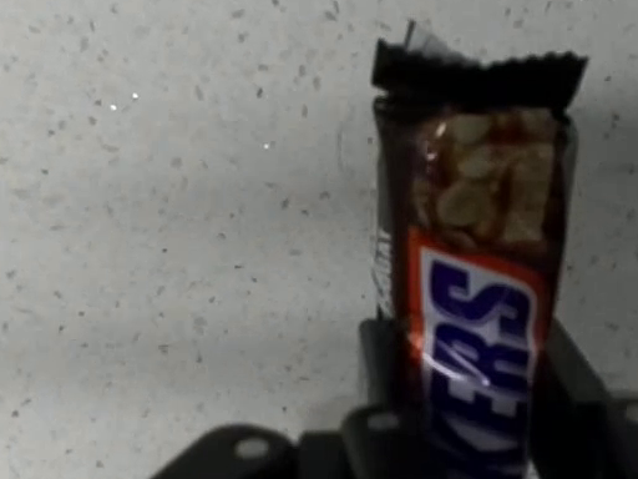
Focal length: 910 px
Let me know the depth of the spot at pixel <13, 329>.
About 0.299 metres.
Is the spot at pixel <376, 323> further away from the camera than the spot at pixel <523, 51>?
No.
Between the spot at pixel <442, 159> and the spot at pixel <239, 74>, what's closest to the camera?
The spot at pixel <442, 159>.
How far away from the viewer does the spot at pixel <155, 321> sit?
About 0.298 metres.
